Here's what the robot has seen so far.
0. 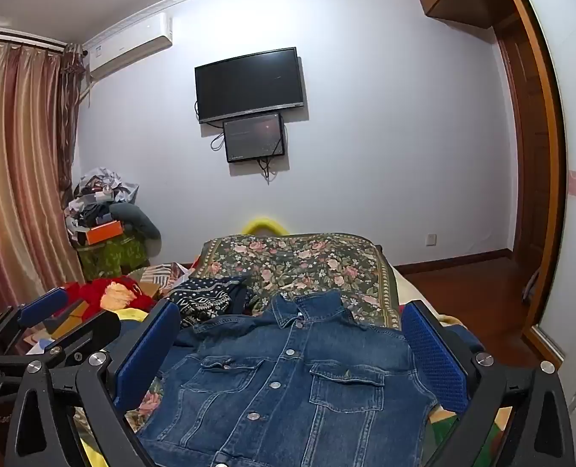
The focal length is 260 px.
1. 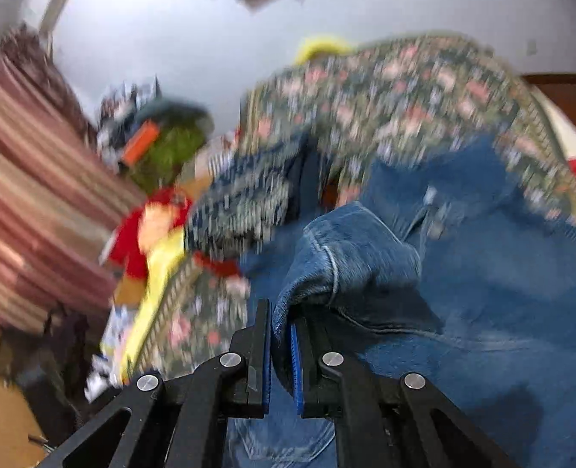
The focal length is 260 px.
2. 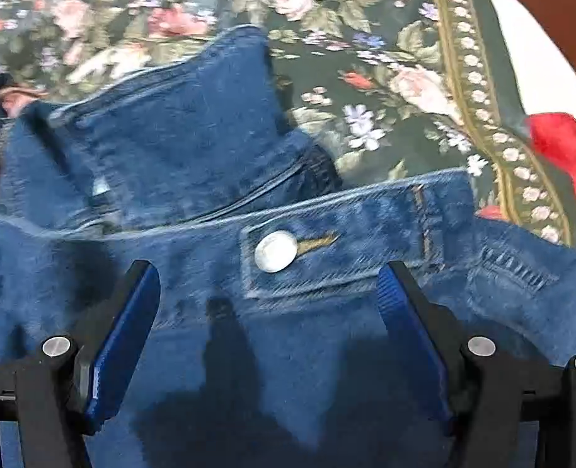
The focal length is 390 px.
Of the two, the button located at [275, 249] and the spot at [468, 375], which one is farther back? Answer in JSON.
{"answer": "button located at [275, 249]"}

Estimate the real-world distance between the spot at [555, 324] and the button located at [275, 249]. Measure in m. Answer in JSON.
{"answer_m": 0.12}

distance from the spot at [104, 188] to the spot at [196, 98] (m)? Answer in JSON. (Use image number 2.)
{"answer_m": 0.07}

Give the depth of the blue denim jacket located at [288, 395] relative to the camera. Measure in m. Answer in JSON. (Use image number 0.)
{"answer_m": 0.34}

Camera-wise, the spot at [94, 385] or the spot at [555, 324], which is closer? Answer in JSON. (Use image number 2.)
{"answer": "spot at [94, 385]"}

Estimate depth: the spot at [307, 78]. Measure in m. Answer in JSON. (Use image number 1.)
{"answer_m": 0.61}

